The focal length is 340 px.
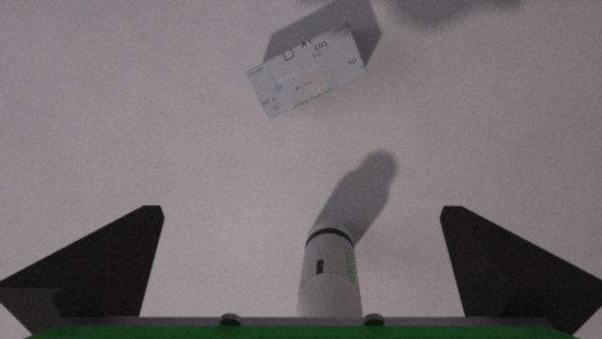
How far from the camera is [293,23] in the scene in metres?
0.276

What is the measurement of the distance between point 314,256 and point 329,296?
0.165ft

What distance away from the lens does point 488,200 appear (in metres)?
0.303

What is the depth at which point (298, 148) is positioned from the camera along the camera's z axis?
0.999 ft

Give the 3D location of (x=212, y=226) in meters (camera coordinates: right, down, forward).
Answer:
(-0.088, 0.056, 0.334)

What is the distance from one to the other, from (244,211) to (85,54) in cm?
19.9

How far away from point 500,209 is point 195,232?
29.0cm

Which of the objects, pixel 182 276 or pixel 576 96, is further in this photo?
pixel 182 276

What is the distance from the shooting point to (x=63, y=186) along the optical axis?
0.335 meters

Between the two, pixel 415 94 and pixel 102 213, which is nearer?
pixel 415 94

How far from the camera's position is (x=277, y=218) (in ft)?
1.068

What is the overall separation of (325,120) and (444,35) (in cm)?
11.6

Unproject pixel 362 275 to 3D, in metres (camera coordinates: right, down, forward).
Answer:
(0.061, 0.105, 0.335)

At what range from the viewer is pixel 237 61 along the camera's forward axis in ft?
0.945

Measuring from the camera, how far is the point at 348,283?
233 mm

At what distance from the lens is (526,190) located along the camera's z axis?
298 millimetres

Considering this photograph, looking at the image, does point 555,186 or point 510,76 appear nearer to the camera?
point 510,76
